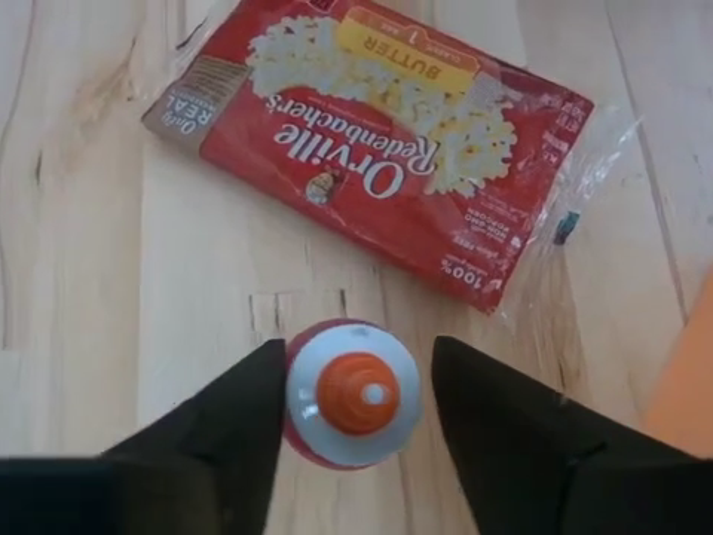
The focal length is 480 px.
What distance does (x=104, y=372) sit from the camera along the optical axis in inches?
7.08

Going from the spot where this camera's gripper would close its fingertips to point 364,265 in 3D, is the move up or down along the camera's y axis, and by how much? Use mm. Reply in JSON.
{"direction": "up", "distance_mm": 21}

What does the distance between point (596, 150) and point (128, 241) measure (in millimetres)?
202

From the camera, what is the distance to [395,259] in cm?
18.6

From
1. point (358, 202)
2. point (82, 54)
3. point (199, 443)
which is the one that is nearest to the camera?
point (199, 443)

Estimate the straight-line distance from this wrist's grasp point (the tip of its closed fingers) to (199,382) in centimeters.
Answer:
9.9

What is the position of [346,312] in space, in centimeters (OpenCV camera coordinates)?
(-0.4, 1.8, 19.4)

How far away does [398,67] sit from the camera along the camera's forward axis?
8.18 inches

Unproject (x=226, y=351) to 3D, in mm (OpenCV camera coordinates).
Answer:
(-51, 33, 186)

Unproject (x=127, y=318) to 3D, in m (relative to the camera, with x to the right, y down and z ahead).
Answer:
(-0.092, 0.021, 0.186)

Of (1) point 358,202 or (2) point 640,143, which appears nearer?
(1) point 358,202

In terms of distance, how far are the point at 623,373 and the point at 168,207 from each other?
19.8 cm

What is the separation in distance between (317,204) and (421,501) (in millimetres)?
118

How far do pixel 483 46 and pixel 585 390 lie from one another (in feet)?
0.53

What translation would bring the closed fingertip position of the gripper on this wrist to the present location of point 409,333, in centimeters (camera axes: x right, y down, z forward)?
(1.9, 0.6, 8.5)

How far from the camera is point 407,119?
20.1cm

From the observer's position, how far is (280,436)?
92 millimetres

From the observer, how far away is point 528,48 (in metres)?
0.23

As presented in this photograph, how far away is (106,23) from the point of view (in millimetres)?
219

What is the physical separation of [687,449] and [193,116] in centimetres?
21.3

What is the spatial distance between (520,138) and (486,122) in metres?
0.01

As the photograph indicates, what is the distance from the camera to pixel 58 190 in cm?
19.6

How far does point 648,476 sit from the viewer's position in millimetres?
48

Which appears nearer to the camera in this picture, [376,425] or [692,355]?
[376,425]

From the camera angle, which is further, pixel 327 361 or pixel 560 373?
pixel 560 373

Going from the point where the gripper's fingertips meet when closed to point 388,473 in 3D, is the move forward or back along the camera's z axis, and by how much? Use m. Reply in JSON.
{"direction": "forward", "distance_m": 0.071}

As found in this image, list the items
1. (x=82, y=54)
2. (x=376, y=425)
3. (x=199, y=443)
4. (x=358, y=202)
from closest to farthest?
(x=199, y=443), (x=376, y=425), (x=358, y=202), (x=82, y=54)
